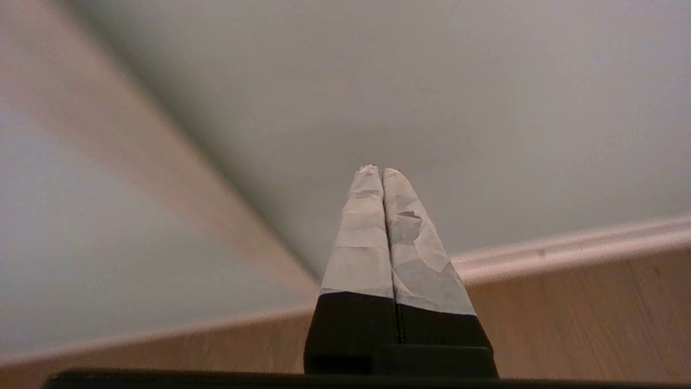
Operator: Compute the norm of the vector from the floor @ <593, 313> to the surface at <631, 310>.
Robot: 8.5 cm
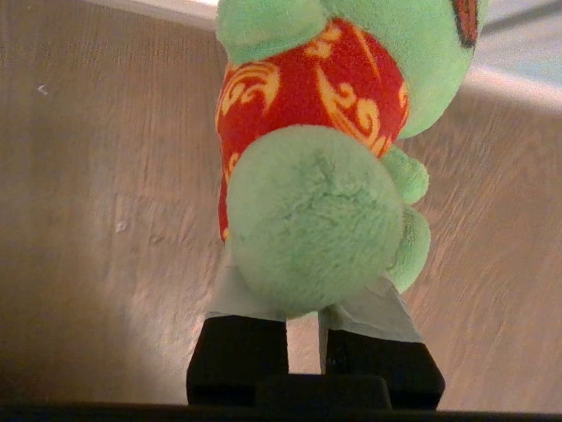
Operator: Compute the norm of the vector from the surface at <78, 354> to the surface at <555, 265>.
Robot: 79.5 cm
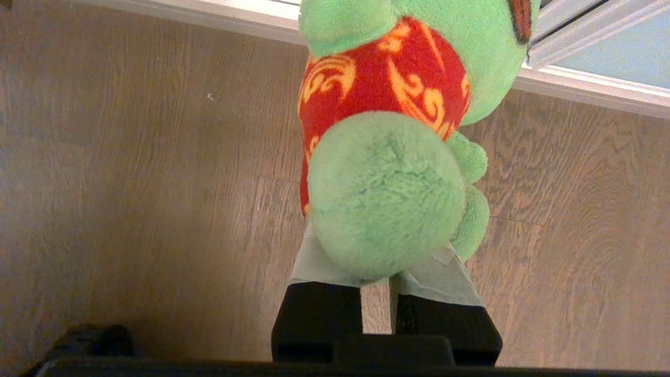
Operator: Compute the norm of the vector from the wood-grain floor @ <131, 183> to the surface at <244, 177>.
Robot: 18.9 cm
